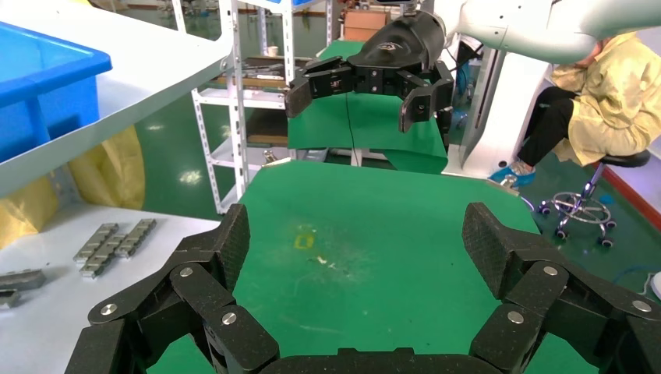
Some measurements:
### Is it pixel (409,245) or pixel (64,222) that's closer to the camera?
Pixel (409,245)

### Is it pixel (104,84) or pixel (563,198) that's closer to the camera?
Pixel (104,84)

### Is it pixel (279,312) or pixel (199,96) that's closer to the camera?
Pixel (279,312)

